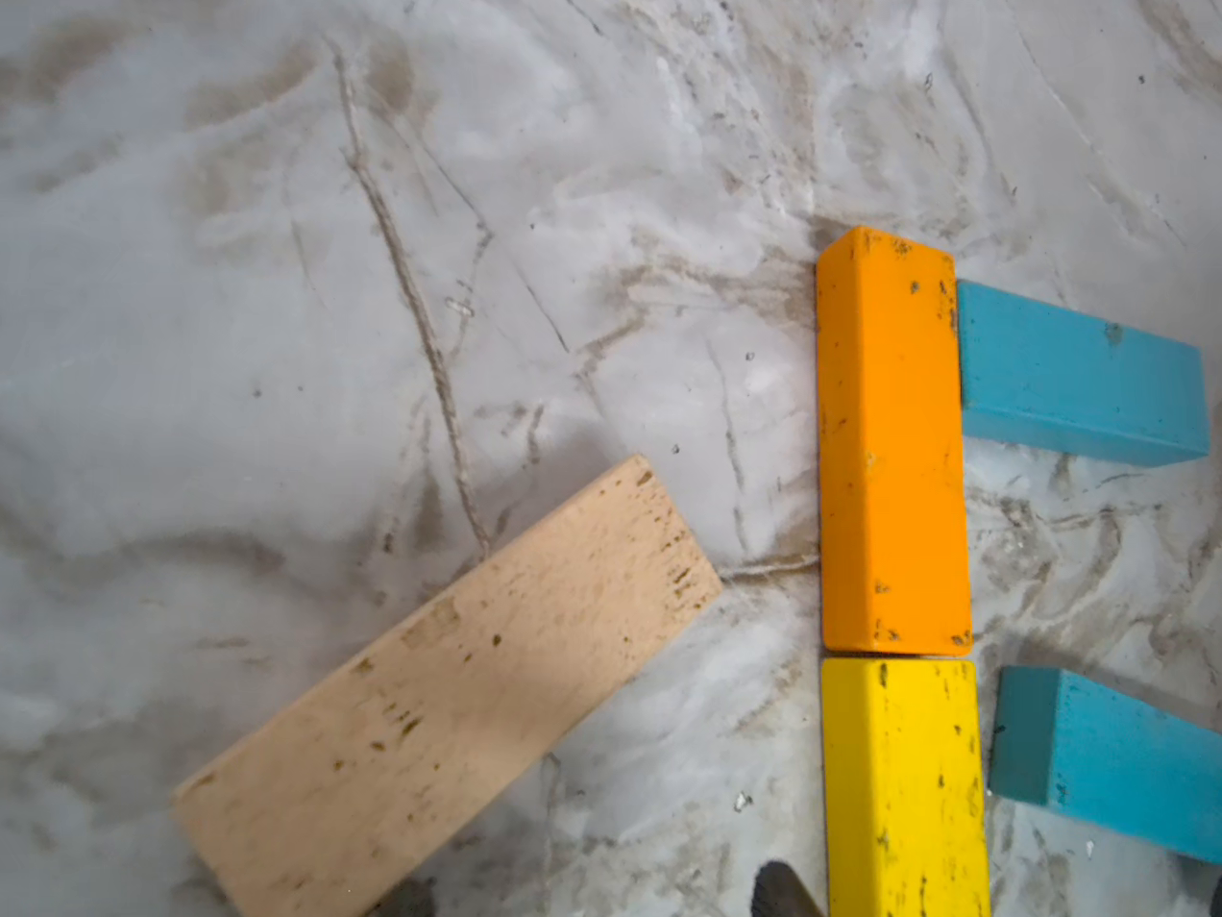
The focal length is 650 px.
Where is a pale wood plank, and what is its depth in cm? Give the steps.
Pixel: (449, 712)
Opposite edges: (223, 889), (692, 537)
Apparent size = √((692 - 223)² + (889 - 537)²) = 586 px
True size ≈ 8.8 cm
Depth = focal length × true size / apparent size = 650 × 8.8 / 586 = 9.8 cm
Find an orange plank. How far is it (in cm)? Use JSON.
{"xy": [893, 443], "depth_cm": 13.8}
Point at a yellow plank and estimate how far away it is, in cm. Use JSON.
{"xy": [908, 844], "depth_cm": 12.6}
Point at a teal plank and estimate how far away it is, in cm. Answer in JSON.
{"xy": [1078, 373], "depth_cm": 16.0}
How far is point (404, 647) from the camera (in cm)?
10.0
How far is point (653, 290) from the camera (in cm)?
13.9
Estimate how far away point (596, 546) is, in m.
0.112
